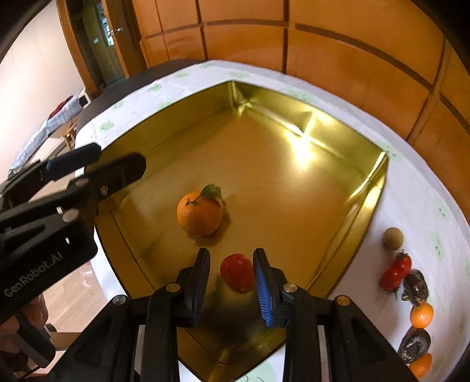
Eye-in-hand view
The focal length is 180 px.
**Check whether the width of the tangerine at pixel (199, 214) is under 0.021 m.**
no

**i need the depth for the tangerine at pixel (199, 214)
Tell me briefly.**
Depth: 0.148 m.

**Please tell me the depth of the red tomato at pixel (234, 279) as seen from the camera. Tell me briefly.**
Depth: 0.135 m.

